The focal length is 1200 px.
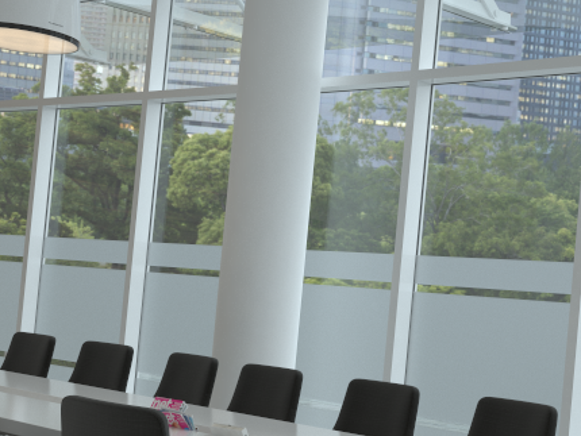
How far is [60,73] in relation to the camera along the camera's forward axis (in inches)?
493

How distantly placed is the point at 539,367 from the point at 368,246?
187cm

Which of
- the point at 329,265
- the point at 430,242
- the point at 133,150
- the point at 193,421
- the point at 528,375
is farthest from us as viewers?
the point at 133,150

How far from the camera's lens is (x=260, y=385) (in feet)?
22.5

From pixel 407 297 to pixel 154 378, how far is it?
3.04m

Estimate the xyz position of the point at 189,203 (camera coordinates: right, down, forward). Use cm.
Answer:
(-92, -13, 1101)

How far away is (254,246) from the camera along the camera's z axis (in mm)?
9141

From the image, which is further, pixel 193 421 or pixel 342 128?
pixel 342 128

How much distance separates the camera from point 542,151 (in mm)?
8442

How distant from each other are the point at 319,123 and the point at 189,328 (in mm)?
2267

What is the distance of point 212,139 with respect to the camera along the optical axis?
10900 mm

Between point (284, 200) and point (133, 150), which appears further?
point (133, 150)

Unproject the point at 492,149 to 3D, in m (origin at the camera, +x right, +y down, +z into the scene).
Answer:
(1.48, -0.50, 8.75)

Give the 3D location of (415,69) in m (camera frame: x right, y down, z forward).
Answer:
(0.95, -1.13, 9.15)

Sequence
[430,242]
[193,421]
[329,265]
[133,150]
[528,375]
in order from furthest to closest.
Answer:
[133,150] → [329,265] → [430,242] → [528,375] → [193,421]

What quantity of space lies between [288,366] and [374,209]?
1.42 meters

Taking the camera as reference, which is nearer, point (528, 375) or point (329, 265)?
point (528, 375)

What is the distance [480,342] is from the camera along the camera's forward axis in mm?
8617

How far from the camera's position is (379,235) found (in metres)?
9.43

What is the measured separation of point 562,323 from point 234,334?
8.22ft

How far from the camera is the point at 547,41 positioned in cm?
853

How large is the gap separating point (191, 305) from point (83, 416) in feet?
22.9

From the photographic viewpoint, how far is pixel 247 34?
9404 mm
